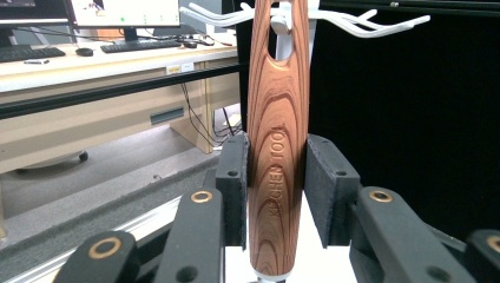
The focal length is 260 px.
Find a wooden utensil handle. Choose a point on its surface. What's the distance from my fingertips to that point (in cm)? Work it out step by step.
Where the fingertips would meet: at (271, 158), depth ~ 11.4 cm
Wooden utensil handle: at (278, 80), depth ~ 9.1 cm
Ahead = object depth - fingertip depth = 9.1 - 11.4 = -2.3 cm
Right of the fingertips ~ 0.1 cm
Down from the fingertips ~ -2.9 cm
Distance = sqrt(ahead**2 + right**2 + down**2) = sqrt((-2.3)**2 + 0.1**2 + (-2.9)**2) = 3.7 cm
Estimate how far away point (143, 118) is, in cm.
141.0
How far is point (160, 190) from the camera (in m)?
1.490
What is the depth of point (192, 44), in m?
1.504
